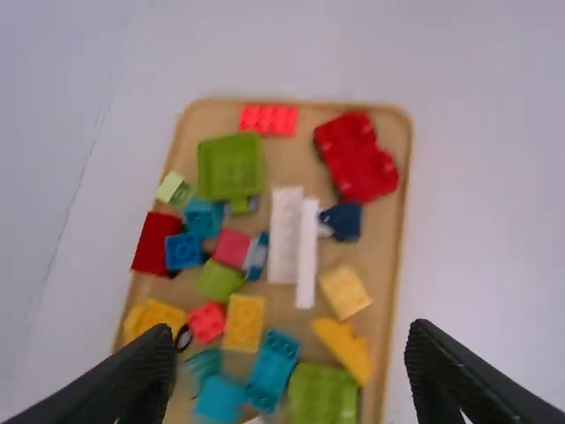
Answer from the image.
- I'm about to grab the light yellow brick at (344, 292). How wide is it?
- The light yellow brick at (344, 292): about 36 millimetres.
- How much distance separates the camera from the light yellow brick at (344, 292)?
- Depth: 311 millimetres.
